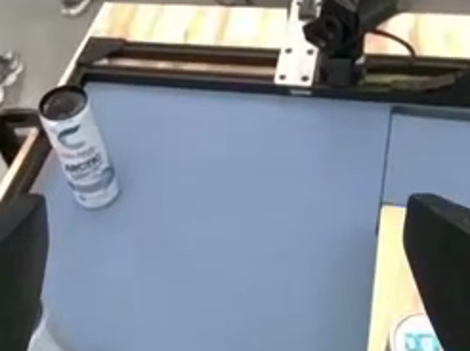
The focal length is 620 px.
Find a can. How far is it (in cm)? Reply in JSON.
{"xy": [69, 121], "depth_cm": 64.4}
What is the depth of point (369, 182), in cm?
70.9
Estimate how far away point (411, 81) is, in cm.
79.0
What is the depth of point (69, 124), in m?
0.647
